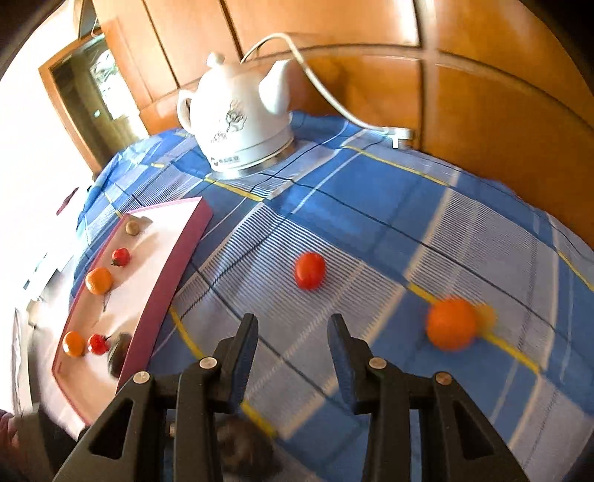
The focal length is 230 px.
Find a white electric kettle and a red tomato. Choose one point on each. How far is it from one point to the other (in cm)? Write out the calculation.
White electric kettle: at (240, 115), depth ≈ 24.9 cm
Red tomato: at (309, 271), depth ≈ 17.6 cm
Difference across the image ≈ 21.2 cm
Depth difference = 24.9 − 17.6 = 7.3 cm
Straight-line distance = √(difference across the image² + depth difference²) = √(21.2² + 7.3²) = 22.4 cm
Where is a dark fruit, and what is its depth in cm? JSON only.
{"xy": [119, 355], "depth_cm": 14.4}
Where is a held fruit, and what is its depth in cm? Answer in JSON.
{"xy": [241, 451], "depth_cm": 10.2}
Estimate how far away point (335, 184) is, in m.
0.255
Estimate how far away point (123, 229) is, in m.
0.305
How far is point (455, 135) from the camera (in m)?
0.231
